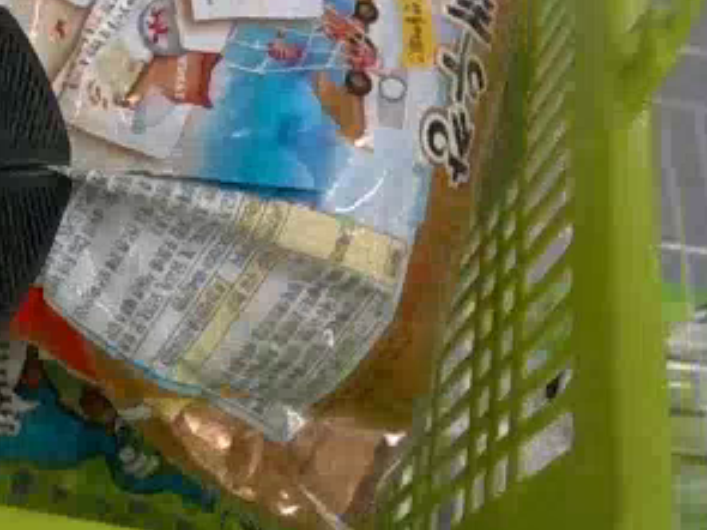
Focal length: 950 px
Along the camera's viewing axis, pixel (703, 372) is 0.683 meters out.
As the crow flies, pixel (703, 372) to pixel (684, 365) is 0.015 meters.
The distance of pixel (25, 152) from pixel (41, 181) is about 0.007 meters.
Between pixel (684, 365) and pixel (41, 181), the greater distance from the camera belongs to pixel (684, 365).
From the viewpoint of this photo, pixel (25, 152) is 0.160 meters away.
